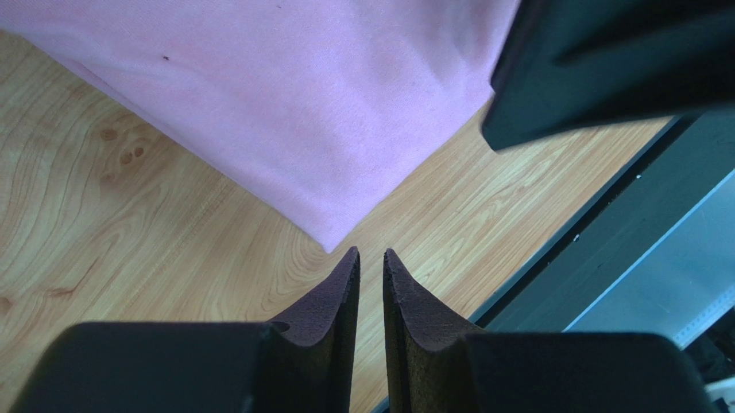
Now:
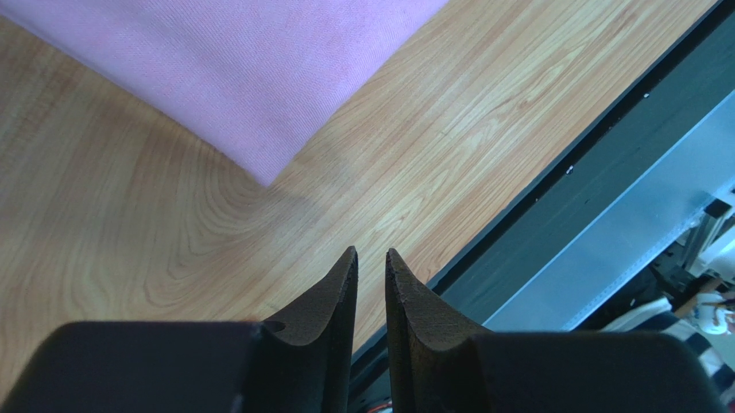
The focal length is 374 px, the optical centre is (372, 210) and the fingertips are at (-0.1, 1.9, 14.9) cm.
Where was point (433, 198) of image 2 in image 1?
[453, 260]
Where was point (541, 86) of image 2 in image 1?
[535, 175]
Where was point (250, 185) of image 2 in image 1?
[319, 247]
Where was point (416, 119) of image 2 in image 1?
[435, 202]
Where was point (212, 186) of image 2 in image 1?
[296, 248]
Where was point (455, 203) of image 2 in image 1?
[473, 264]
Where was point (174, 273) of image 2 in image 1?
[265, 306]
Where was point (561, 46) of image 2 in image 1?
[546, 147]
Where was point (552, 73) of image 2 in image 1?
[543, 166]
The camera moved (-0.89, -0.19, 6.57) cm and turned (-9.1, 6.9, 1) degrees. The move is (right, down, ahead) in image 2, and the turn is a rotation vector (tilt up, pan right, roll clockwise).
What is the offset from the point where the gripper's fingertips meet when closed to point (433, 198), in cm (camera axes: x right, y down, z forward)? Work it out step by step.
Match in image 1: (453, 260)
Lens distortion: small
Without the rotation = (453, 260) rotated by (9.1, -6.9, -1) degrees = (407, 199)
Parallax in x = 407 − 433 = -26 px
Pixels from centre = 407 − 372 = 35 px
Depth = (focal length × move right − pixels from centre × move ahead) / parallax = (374 × (-0.89) − 35 × 6.57) / (-26) = (-332.86 − 229.95) / (-26) = -562.81 / (-26) = 21.6 cm
Right of the camera = (x − centre x) × depth / focal length = (433 − 372) × 21.6 / 374 = 3.5 cm
Down from the camera = (y − centre y) × depth / focal length = (198 − 210) × 21.6 / 374 = -0.7 cm
From the fingertips = (right, down, depth) − fingertips = (3.5, -0.7, 21.6) − (-0.1, 1.9, 14.9) = (3.6, -2.6, 6.7) cm
If I closed now, would that point be between the fingertips? no
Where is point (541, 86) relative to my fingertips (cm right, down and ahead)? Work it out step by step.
Match in image 1: (535, 175)
Lens distortion: small
Without the rotation = (535, 175) rotated by (9.1, -6.9, -1) degrees = (486, 114)
Parallax in x = 486 − 541 = -55 px
Pixels from centre = 486 − 372 = 114 px
Depth = (focal length × move right − pixels from centre × move ahead) / parallax = (374 × (-0.89) − 114 × 6.57) / (-55) = (-332.86 − 748.98) / (-55) = -1081.84 / (-55) = 19.7 cm
Right of the camera = (x − centre x) × depth / focal length = (541 − 372) × 19.7 / 374 = 8.9 cm
Down from the camera = (y − centre y) × depth / focal length = (86 − 210) × 19.7 / 374 = -6.5 cm
From the fingertips = (right, down, depth) − fingertips = (8.9, -6.5, 19.7) − (-0.1, 1.9, 14.9) = (9.0, -8.4, 4.8) cm
If I closed now, would that point be between the fingertips? no
